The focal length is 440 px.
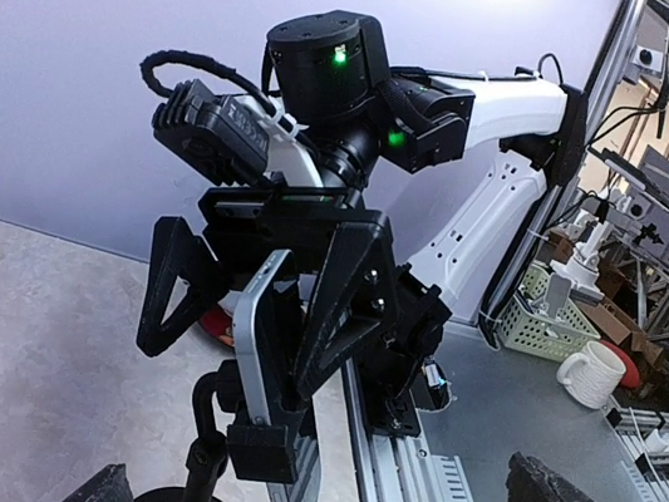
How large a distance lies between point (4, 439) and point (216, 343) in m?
0.276

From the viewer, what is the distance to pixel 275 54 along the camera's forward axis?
243mm

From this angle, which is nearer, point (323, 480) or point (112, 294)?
point (323, 480)

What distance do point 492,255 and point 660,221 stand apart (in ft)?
13.310

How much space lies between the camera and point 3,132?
56.1 cm

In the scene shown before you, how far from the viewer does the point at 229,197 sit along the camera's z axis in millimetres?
252

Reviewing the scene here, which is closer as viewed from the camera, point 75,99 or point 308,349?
point 308,349

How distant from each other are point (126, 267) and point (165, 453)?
31.2 centimetres

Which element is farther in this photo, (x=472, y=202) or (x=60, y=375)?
(x=472, y=202)

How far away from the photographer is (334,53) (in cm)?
23.8

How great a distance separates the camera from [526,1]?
0.557m

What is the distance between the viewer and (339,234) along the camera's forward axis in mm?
200

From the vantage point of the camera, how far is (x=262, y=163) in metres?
0.199

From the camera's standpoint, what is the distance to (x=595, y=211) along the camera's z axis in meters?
0.705

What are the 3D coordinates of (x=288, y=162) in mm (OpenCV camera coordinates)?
(-24, -46, 225)

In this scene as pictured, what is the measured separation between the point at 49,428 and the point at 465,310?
681mm

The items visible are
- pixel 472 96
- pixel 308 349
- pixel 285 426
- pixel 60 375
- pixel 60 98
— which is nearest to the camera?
pixel 285 426

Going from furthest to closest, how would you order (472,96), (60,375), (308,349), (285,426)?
(60,375)
(472,96)
(308,349)
(285,426)

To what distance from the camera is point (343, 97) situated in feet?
0.851

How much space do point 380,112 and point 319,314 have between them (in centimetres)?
15.7

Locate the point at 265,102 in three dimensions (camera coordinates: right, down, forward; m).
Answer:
(-0.031, -0.067, 0.192)

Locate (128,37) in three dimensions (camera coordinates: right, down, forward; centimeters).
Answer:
(-28.6, -30.6, 53.1)

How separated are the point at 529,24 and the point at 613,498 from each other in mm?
703
